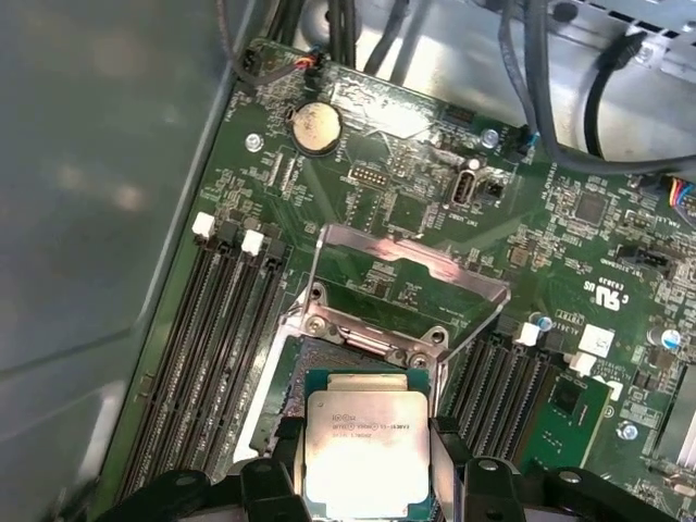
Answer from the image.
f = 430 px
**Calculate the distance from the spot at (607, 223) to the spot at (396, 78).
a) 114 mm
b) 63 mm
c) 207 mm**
a) 114 mm

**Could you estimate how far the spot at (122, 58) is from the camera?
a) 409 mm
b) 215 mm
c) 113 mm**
c) 113 mm

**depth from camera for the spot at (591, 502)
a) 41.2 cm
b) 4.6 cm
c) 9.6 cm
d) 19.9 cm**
c) 9.6 cm

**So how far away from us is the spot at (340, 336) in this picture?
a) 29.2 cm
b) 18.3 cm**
b) 18.3 cm

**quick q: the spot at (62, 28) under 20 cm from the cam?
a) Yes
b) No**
a) Yes

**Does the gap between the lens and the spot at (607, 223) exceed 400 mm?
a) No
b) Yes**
a) No

